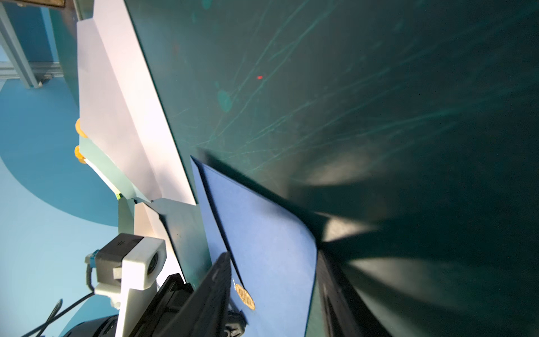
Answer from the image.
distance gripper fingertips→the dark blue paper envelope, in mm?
Approx. 23 millimetres.
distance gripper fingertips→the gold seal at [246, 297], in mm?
Approx. 102 millimetres.
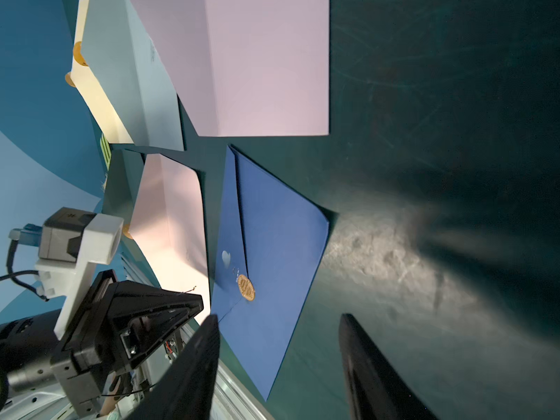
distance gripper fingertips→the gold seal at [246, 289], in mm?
Approx. 137 millimetres.
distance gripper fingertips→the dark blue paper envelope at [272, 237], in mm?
Approx. 91 millimetres.
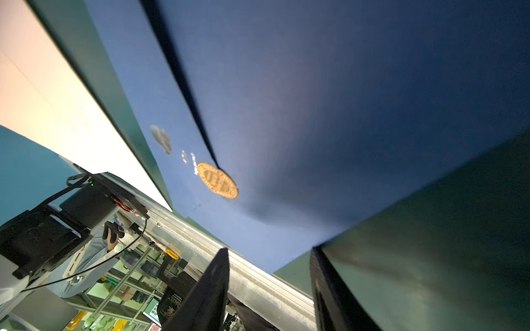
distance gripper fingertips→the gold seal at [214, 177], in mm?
Approx. 49 millimetres.
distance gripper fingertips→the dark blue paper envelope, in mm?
Approx. 84 millimetres.
